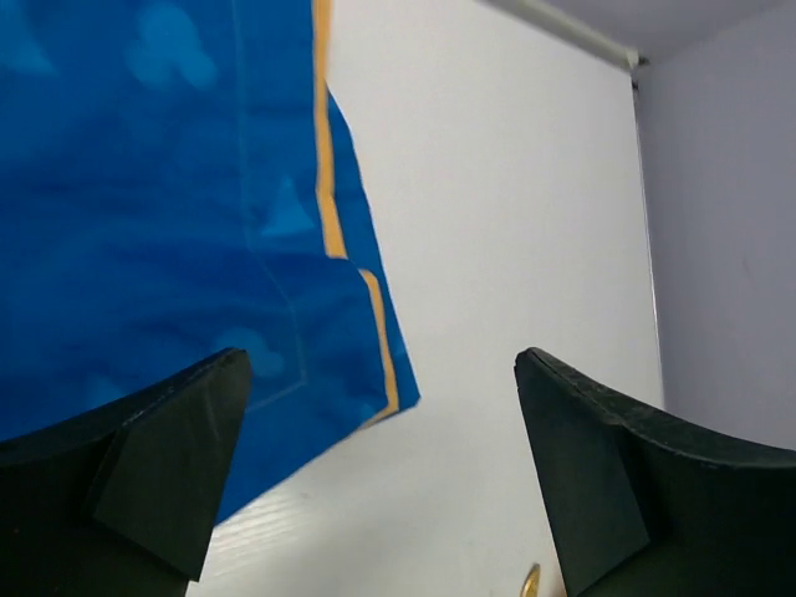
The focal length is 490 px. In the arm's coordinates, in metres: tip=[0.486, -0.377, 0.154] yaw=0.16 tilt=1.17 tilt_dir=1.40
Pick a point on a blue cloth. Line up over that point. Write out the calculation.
Blue cloth: pixel (162, 223)
Spot straight below the gripper: (242, 370)
Error right in the picture ≈ -0.043 m
Error up in the picture ≈ 0.069 m
Picture right, in the arm's axes = (cos(yaw), sin(yaw)) = (cos(0.16), sin(0.16)) = (0.987, 0.159)
Picture up, in the arm's axes = (-sin(yaw), cos(yaw)) = (-0.159, 0.987)
Move = error right * picture right + error up * picture up = -0.043 * (0.987, 0.159) + 0.069 * (-0.159, 0.987) = (-0.053, 0.061) m
Goal = tip + move = (0.486, -0.377) + (-0.053, 0.061) = (0.433, -0.316) m
Length of the move = sqrt((-0.053)^2 + 0.061^2) = 0.081 m
Lined up before moving (within 0.02 m)? 0.081 >= 0.02, so no
